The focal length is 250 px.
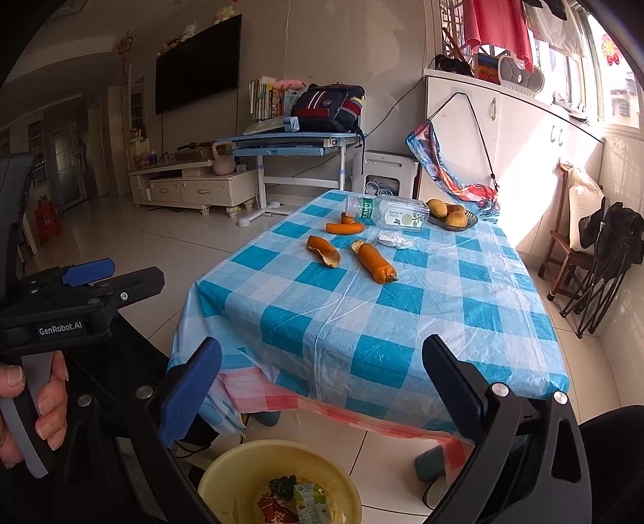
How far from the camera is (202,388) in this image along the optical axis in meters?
0.083

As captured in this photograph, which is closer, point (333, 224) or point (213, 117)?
point (333, 224)

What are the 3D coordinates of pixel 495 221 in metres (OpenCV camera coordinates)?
(0.919, -0.264, 1.069)

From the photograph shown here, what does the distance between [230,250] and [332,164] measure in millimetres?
844

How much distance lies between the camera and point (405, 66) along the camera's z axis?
1.045 meters

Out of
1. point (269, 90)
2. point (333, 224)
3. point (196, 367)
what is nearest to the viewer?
point (196, 367)

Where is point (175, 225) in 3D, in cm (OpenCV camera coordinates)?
(-111.2, -33.9, 162.1)

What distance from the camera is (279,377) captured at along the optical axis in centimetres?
33.3

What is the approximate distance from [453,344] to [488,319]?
75 mm

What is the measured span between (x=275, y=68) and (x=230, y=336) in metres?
1.837

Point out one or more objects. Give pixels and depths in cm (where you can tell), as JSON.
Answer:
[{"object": "longer peel", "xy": [374, 262], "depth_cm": 32.7}, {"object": "yellow basin", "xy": [242, 464], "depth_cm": 28.1}, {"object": "crumpled white wrapper", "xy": [395, 241], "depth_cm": 39.3}, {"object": "black bag", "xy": [604, 250]}, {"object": "blue checked table", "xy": [403, 315], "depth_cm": 26.5}, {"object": "clear plastic bottle", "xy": [387, 214]}]

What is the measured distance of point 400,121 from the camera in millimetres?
1254

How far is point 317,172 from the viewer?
158.6cm

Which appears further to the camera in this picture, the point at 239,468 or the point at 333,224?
the point at 333,224

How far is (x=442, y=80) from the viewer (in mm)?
856

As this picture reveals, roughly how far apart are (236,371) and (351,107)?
1198mm

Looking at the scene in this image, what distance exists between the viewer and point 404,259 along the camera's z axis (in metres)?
0.373

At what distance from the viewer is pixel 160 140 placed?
6.728ft
